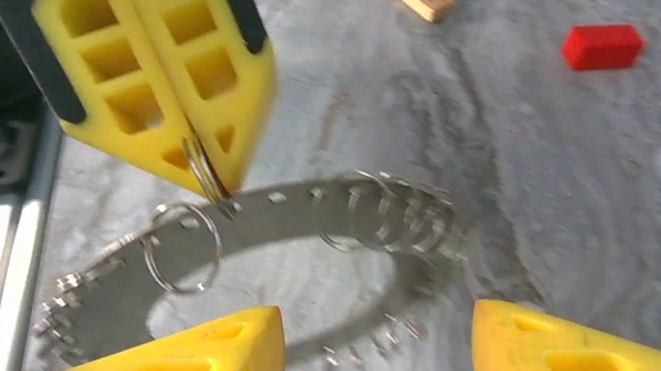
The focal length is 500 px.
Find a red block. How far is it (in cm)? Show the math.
Location: (606, 46)
Edge pixels: (603, 25), (603, 68)
Span in the image = 68 - 25 = 43 px
Real span ≈ 3.9 cm
Distance = focal length · real span / span in the image = 500 · 3.9 / 43 = 45.3 cm
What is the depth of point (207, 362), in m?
0.071
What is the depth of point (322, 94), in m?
0.419
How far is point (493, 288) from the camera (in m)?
0.320
